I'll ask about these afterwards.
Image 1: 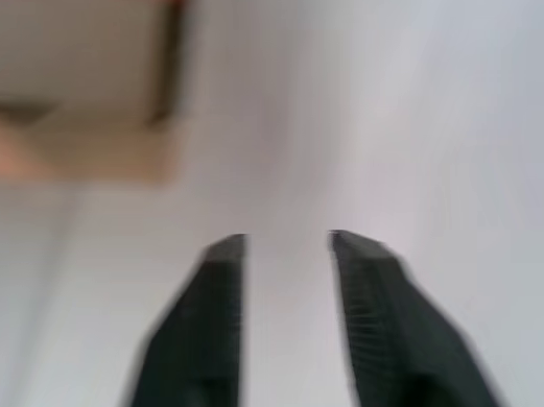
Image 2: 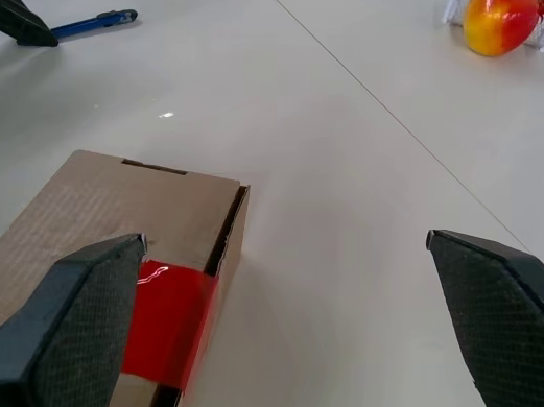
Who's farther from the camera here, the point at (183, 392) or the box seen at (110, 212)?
The box seen at (110, 212) sits farther back.

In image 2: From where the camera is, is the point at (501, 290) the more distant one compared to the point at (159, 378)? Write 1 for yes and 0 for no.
0

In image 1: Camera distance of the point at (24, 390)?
Depth: 15 centimeters.

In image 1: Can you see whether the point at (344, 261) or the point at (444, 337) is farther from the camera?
Probably the point at (344, 261).

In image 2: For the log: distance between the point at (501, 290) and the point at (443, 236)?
About 3 centimeters.

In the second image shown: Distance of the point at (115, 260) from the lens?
I'd say 8 centimeters.

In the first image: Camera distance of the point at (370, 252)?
Estimated at 8 centimeters.

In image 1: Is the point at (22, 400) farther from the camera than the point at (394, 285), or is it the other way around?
The farther one is the point at (22, 400).

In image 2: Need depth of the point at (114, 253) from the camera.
Looks like 8 centimeters.

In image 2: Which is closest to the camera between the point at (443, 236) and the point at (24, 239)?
That's the point at (443, 236).

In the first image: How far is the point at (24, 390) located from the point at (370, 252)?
roughly 14 centimeters

